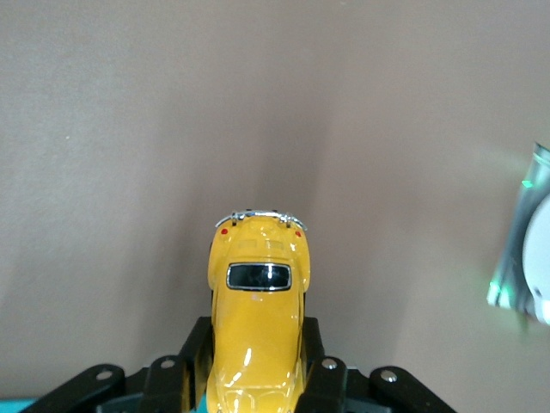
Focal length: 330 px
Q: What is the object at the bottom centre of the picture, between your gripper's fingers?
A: It is a yellow toy car.
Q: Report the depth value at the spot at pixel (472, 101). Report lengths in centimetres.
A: Approx. 34.1 centimeters
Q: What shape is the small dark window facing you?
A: A rounded rectangle
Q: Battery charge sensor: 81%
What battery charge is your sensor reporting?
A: The sensor reports a battery charge of 81%.
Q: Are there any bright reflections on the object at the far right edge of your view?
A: Yes, it has bright green glints of light on it.
